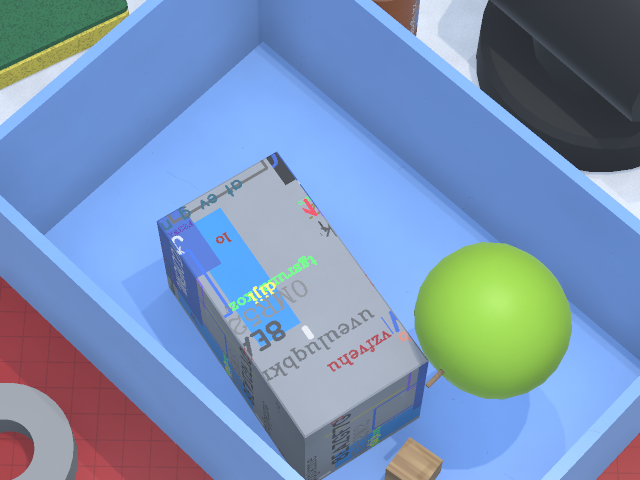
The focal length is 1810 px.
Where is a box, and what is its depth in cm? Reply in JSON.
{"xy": [292, 318], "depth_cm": 84.3}
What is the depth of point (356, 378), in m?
0.831
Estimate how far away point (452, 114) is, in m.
0.883
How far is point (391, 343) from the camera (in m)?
0.838
